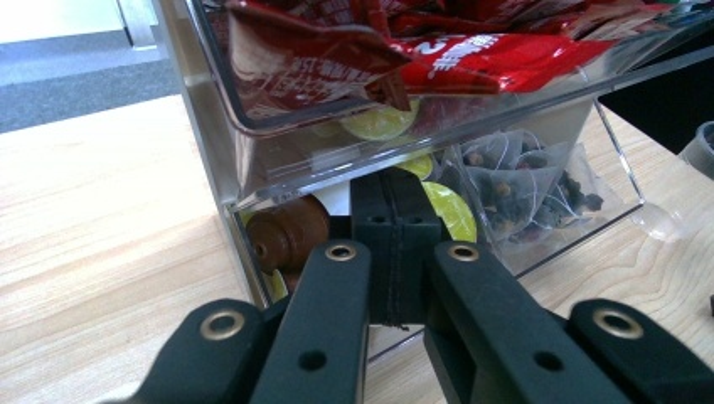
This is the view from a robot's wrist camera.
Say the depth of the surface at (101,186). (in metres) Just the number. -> 0.30
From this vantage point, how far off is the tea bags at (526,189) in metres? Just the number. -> 0.26
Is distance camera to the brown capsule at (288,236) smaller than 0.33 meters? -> Yes.
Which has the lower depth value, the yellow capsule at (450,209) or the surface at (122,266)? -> yellow capsule at (450,209)
